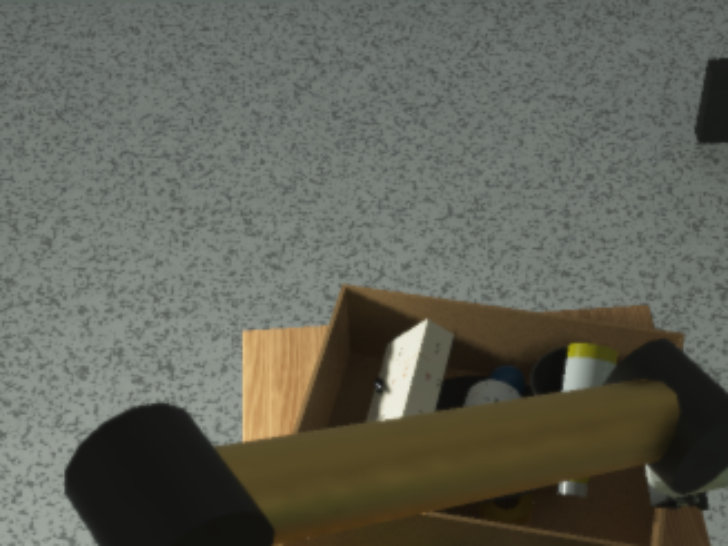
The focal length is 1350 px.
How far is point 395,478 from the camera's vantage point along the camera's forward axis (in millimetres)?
757

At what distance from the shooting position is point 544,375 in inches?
59.67

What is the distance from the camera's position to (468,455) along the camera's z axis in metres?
0.793

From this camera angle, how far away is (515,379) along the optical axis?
1.558m

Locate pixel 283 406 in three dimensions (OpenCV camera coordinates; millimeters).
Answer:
(-96, 160, 1618)

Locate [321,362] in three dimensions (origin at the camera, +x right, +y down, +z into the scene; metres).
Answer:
(-0.047, 0.100, 1.512)

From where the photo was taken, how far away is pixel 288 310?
9.686ft

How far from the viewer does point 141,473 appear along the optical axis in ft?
2.202

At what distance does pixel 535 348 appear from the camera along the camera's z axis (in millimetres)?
1585

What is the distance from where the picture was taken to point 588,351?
4.622 feet

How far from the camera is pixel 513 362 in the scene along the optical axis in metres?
1.611

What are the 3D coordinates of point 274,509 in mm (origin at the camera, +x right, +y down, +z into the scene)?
(-47, 124, 706)
